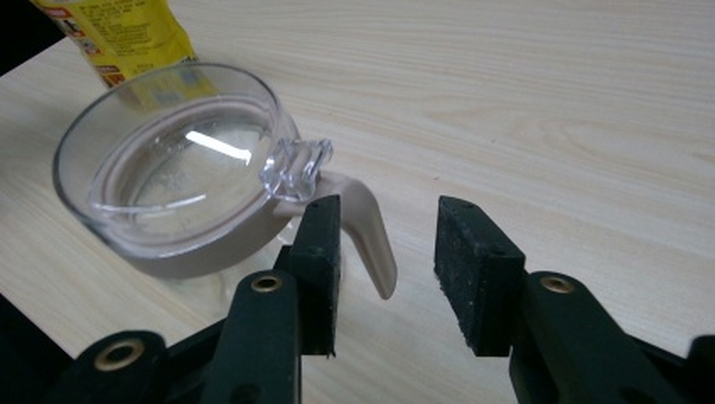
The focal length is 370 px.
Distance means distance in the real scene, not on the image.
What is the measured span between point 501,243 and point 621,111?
22.6 centimetres

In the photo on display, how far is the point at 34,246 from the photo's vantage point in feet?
0.825

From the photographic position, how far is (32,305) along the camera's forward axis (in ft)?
0.728

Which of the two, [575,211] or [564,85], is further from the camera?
[564,85]

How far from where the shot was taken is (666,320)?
161 millimetres

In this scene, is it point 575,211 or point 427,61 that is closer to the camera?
point 575,211

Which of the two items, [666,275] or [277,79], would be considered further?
[277,79]

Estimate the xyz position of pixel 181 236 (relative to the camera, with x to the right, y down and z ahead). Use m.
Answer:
(-0.055, 0.011, 0.115)

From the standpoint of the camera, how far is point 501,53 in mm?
297

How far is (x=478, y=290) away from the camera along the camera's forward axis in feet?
0.245

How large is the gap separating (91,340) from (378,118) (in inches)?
8.88

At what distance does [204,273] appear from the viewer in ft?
0.398

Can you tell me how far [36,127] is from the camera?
1.139ft

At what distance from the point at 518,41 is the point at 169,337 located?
13.04 inches

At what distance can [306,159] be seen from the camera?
0.395ft

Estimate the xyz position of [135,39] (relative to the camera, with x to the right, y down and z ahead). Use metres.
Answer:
(-0.159, -0.117, 0.262)

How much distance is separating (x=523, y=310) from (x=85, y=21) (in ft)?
1.067
